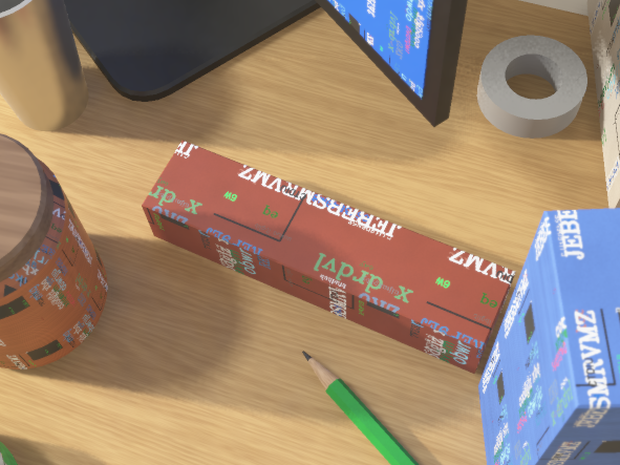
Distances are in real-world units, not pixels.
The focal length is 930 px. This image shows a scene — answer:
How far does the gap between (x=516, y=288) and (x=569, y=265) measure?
6.4cm

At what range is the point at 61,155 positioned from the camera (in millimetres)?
549

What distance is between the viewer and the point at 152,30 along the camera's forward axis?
0.577 meters

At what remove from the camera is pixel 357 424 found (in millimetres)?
461

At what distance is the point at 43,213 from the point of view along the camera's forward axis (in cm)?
40.7

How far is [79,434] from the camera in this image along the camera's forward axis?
471mm

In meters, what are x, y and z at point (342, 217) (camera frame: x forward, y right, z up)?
(0.480, 0.017, 0.008)

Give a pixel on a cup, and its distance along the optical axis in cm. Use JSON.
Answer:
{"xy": [18, 42], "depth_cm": 47.5}

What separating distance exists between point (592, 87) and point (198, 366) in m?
0.281

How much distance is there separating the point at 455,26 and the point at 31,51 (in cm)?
24.5

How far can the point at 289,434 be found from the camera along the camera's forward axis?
467mm

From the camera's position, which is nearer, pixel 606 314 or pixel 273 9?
pixel 606 314

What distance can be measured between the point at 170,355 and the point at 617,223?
260 mm

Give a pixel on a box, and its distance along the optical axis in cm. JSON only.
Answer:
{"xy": [329, 254], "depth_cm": 47.0}

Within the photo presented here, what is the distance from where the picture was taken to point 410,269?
0.465m

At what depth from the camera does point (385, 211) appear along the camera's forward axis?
1.714 ft

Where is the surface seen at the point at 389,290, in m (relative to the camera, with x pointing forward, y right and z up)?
(0.460, 0.039, -0.028)
